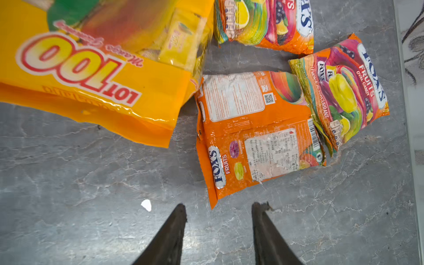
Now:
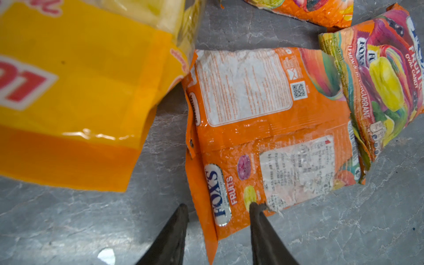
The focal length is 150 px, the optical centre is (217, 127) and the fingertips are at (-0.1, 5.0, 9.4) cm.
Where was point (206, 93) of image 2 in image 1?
[209, 101]
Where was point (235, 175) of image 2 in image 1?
[228, 154]
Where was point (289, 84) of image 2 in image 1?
[262, 95]
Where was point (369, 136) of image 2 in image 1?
[330, 131]
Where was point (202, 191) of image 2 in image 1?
[207, 165]
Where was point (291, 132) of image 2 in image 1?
[264, 125]
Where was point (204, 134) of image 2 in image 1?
[208, 126]
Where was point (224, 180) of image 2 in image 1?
[221, 157]
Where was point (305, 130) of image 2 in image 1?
[274, 124]
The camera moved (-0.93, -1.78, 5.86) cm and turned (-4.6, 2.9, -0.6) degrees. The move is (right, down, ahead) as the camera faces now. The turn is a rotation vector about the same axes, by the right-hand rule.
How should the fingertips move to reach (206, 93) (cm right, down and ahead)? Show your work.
In image 1: (209, 101)
Lens distortion: small
Corrected for the turn = (209, 101) rotated by (4.6, -2.9, 0.6) degrees = (201, 88)
Disparity in x = 201 − 206 = -5 px, too small to triangulate
Depth ≈ 10.1 cm
Right of the camera ≈ -0.7 cm
Down from the camera ≈ -2.1 cm
Offset = (right, down, depth) − fingertips = (-0.7, -2.1, 10.1) − (-0.1, 5.0, 9.4) = (-0.6, -7.1, 0.7) cm
Would closing now pinch that exact spot? no
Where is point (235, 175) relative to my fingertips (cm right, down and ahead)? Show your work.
In image 1: (228, 154)
Lens distortion: small
Corrected for the turn = (228, 154) rotated by (4.6, -2.9, 0.6) degrees = (220, 142)
Disparity in y = 142 − 175 = -33 px
Pixels from centre = 142 − 127 = 15 px
Depth = (focal length × move down − pixels from centre × move ahead) / disparity = (150 × (-1.78) − 15 × 5.86) / (-33) = (-267 − 87.9) / (-33) = -354.9 / (-33) = 10.8 cm
Right of the camera ≈ 1.3 cm
Down from the camera ≈ 3.3 cm
Offset = (right, down, depth) − fingertips = (1.3, 3.3, 10.8) − (-0.1, 5.0, 9.4) = (1.4, -1.7, 1.4) cm
Would closing now pinch that exact spot? no
